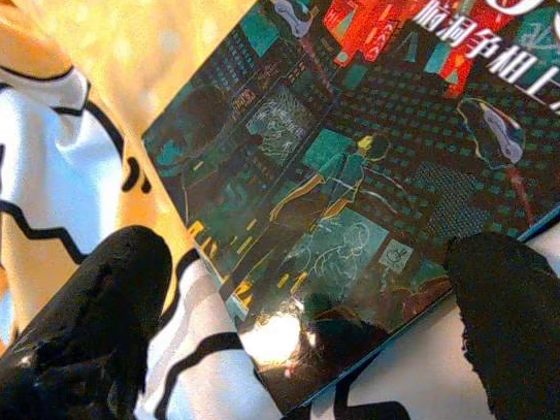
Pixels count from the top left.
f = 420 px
Q1. Pixel (552, 59) — depth? Use mm. Number only.
A1. 108

Q2. From this vantage point, how far off is pixel (265, 134)? Use mm. Number only.
A2. 163

Q3. Which one is closer to the lens, pixel (245, 64) or pixel (410, 1), in this image?
A3. pixel (410, 1)

